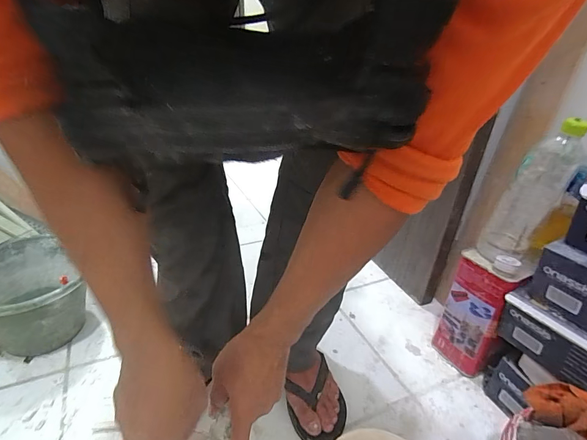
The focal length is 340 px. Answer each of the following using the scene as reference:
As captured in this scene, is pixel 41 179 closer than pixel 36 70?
No

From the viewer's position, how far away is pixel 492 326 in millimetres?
654

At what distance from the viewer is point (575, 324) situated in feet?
1.784

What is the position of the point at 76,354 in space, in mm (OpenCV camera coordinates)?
(-441, 272, 663)

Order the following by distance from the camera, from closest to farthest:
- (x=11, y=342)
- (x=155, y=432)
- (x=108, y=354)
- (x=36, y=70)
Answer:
(x=36, y=70), (x=155, y=432), (x=11, y=342), (x=108, y=354)

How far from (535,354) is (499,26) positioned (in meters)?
0.590

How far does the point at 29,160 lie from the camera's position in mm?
229

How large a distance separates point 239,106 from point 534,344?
2.110 feet

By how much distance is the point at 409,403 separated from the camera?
662mm

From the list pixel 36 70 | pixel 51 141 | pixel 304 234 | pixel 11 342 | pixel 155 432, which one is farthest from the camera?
pixel 11 342

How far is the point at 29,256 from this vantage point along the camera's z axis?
2.399ft

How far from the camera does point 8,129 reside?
8.65 inches

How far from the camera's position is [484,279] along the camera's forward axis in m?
0.652

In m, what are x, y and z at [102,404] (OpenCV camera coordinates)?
(-0.341, 0.328, 0.587)

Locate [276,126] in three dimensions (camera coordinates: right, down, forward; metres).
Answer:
(-0.011, -0.059, 0.215)

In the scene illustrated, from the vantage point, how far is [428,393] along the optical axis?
26.98 inches

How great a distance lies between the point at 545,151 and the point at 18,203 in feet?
3.715

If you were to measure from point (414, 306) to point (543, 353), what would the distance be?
32.2cm

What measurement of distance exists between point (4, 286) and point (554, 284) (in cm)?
102.2

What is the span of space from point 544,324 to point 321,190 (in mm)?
481

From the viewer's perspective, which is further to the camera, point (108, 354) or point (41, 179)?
point (108, 354)

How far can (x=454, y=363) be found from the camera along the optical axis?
2.372ft

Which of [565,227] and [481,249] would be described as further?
[481,249]
